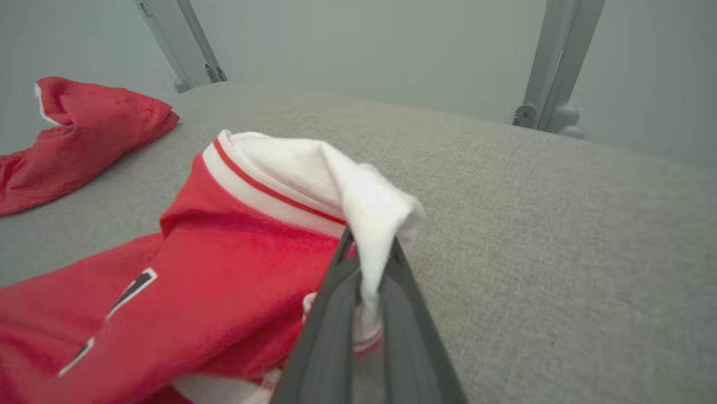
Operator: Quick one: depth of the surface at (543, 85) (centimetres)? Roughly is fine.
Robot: ~46 cm
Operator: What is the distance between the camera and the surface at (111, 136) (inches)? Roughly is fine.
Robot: ~10 in
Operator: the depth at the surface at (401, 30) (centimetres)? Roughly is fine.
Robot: ~53 cm
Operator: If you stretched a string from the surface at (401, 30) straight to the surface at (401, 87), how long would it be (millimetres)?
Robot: ~115 mm
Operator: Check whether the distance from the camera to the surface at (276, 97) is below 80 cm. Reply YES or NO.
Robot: YES
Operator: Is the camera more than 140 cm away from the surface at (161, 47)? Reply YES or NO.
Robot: NO
